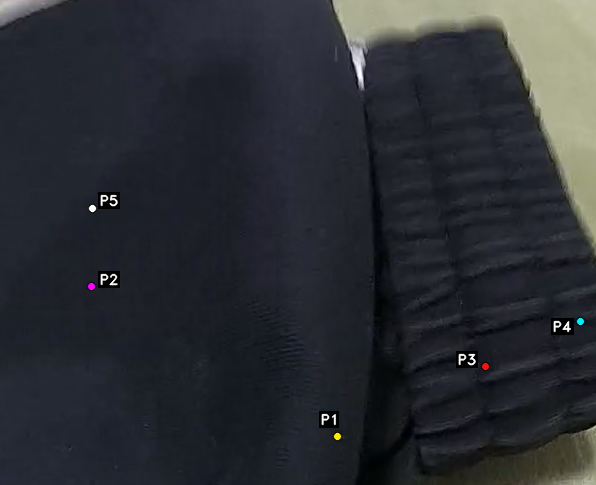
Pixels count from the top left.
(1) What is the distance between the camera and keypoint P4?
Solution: 11.9 cm
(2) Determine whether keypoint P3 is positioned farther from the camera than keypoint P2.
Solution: no
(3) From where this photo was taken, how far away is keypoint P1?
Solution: 10.2 cm
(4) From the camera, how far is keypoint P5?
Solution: 17.1 cm
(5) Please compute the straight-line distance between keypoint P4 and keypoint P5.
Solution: 14.2 cm
